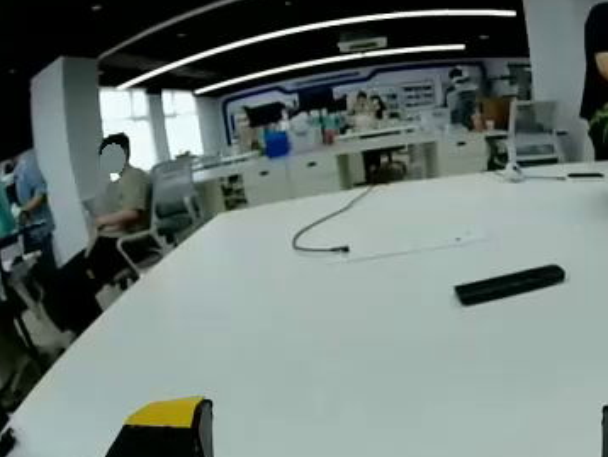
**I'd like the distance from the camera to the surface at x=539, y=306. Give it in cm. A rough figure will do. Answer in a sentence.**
The camera is separated from the surface at x=539, y=306 by 34 centimeters.

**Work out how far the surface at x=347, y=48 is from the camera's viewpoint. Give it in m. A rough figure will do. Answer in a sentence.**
The z-distance from the camera to the surface at x=347, y=48 is 4.24 meters.

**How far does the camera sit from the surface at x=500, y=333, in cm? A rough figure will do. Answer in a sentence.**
The camera is separated from the surface at x=500, y=333 by 32 centimeters.

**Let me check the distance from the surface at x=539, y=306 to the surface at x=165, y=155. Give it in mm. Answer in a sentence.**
The 3D distance between the surface at x=539, y=306 and the surface at x=165, y=155 comes to 4672 millimeters.

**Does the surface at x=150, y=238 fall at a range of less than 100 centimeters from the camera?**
Nope

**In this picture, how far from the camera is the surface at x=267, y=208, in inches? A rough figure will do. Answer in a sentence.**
The surface at x=267, y=208 has a depth from the camera of 48 inches.

